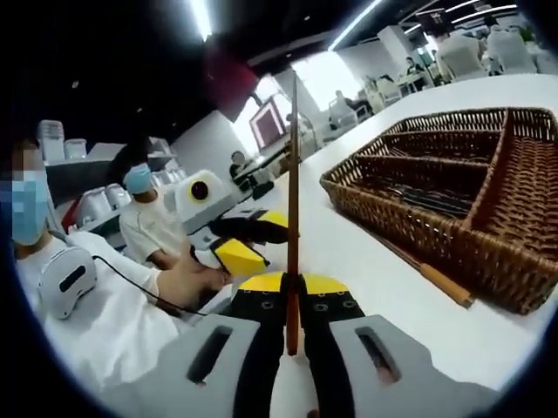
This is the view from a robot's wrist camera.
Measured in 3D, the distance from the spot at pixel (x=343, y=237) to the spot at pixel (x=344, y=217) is 1.7 inches.
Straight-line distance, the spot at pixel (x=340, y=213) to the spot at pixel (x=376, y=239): 3.7 inches.
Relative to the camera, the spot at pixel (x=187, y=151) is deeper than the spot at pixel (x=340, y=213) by 131.3 inches.
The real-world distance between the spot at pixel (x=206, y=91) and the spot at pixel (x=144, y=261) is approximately 41.5 inches.
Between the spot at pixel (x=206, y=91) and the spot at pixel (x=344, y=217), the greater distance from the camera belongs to the spot at pixel (x=206, y=91).
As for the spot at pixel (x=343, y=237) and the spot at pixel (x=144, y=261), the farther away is the spot at pixel (x=144, y=261).
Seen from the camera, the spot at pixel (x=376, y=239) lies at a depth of 7.3 inches.
